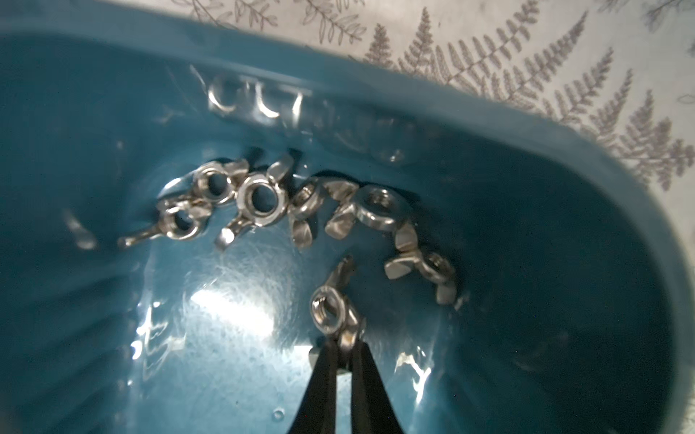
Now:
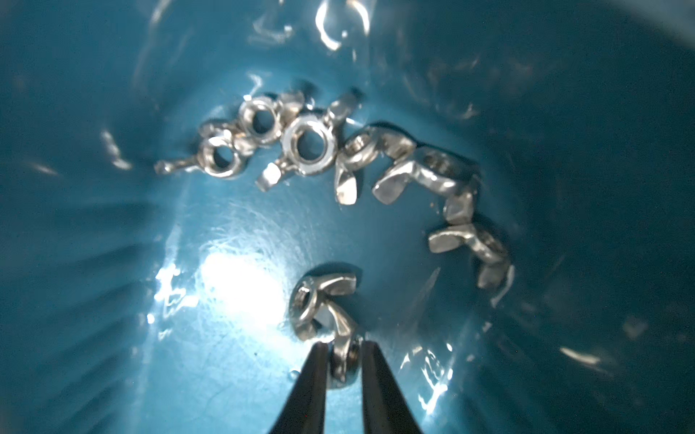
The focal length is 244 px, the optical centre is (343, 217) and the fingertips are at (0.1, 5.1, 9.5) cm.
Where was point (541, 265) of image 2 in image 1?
[486, 279]
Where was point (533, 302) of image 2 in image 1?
[486, 307]
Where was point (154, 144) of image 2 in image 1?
[115, 221]
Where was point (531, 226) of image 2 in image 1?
[471, 245]
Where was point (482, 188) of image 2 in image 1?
[423, 217]
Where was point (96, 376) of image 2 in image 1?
out of view
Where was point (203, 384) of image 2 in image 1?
out of view
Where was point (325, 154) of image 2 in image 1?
[278, 205]
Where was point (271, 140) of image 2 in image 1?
[227, 199]
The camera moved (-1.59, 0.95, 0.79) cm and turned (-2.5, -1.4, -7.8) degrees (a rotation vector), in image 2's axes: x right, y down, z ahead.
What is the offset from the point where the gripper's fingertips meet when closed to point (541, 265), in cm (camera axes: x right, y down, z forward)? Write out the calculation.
Match in image 1: (486, 279)
Lens distortion: small
Corrected for the turn = (486, 279) rotated by (2.5, 1.4, 7.8) degrees = (483, 288)
Parallax in x = 483 − 541 = -58 px
Pixels from centre = 483 − 343 = 140 px
Depth = (focal length × move right − pixels from centre × move ahead) ÷ parallax = (244 × (-1.59) − 140 × 0.79) ÷ (-58) = (-387.96 − 110.6) ÷ (-58) = -498.56 ÷ (-58) = 8.6 cm
Right of the camera = (x − centre x) × depth ÷ focal length = (541 − 343) × 8.6 ÷ 244 = 7.0 cm
Down from the camera = (y − centre y) × depth ÷ focal length = (265 − 217) × 8.6 ÷ 244 = 1.7 cm
Offset = (right, down, depth) − fingertips = (7.0, 1.7, 8.6) − (0.1, 5.1, 9.5) = (6.9, -3.4, -0.9) cm
Between the fingers? no
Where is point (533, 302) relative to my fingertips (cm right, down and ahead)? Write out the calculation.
Match in image 1: (486, 307)
Lens distortion: small
Corrected for the turn = (486, 307) rotated by (2.5, 1.4, 7.8) degrees = (479, 315)
Parallax in x = 479 − 533 = -54 px
Pixels from centre = 479 − 343 = 136 px
Depth = (focal length × move right − pixels from centre × move ahead) ÷ parallax = (244 × (-1.59) − 136 × 0.79) ÷ (-54) = (-387.96 − 107.44) ÷ (-54) = -495.4 ÷ (-54) = 9.2 cm
Right of the camera ≈ 7.1 cm
Down from the camera ≈ 3.0 cm
Offset = (right, down, depth) − fingertips = (7.1, 3.0, 9.2) − (0.1, 5.1, 9.5) = (7.0, -2.1, -0.3) cm
Between the fingers? no
